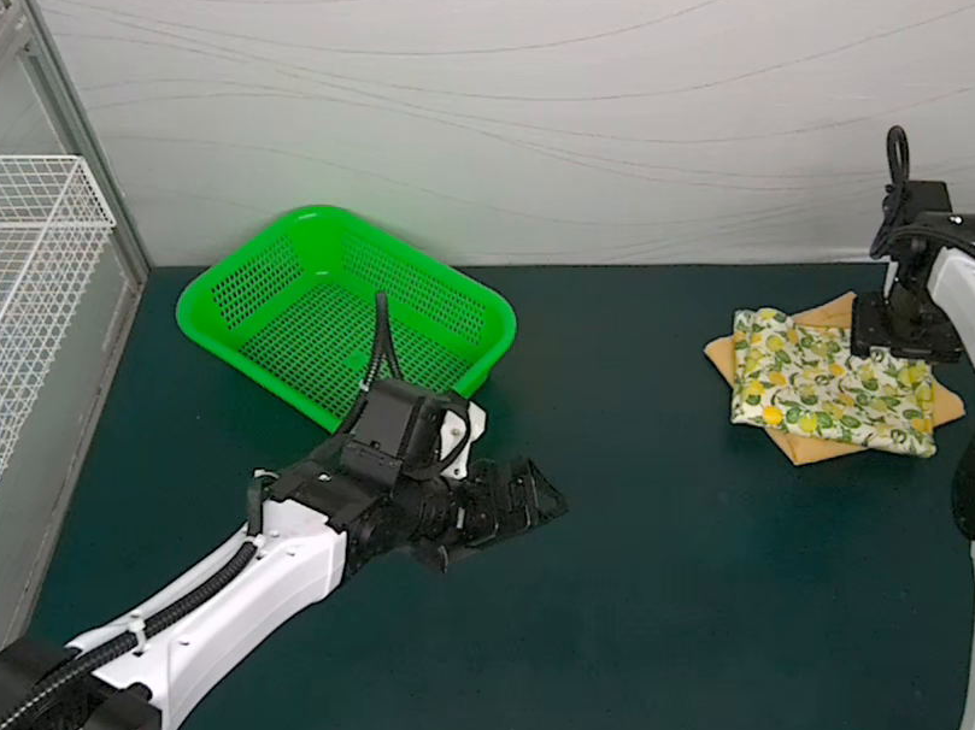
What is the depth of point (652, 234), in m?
1.274
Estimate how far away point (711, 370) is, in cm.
113.2
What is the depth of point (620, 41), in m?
1.008
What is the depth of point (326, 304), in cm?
119.3
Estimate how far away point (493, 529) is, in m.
0.729
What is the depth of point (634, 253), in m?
1.251
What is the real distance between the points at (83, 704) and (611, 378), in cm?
75.2
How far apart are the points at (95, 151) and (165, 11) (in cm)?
22.9
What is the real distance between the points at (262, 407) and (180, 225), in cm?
35.9
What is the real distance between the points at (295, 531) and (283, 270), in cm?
67.5
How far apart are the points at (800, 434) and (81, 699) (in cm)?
79.6
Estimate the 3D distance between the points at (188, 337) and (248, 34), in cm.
35.7
